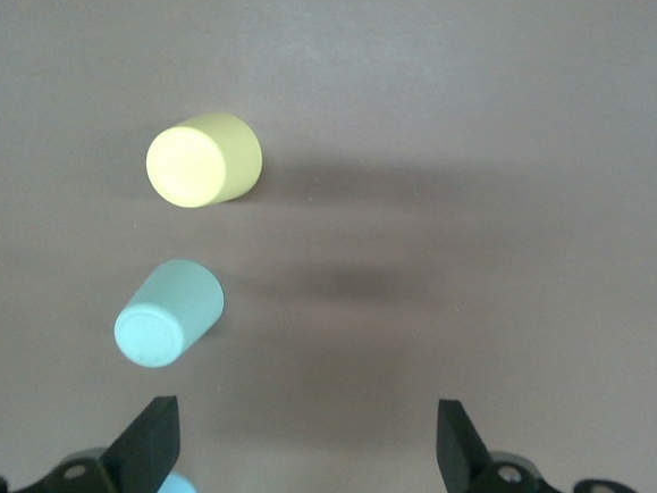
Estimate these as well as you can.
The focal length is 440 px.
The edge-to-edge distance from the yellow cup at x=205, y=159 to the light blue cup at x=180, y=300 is 7.8cm.
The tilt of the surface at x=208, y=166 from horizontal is 4°.
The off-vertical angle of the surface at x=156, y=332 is 88°.
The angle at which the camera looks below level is 73°.
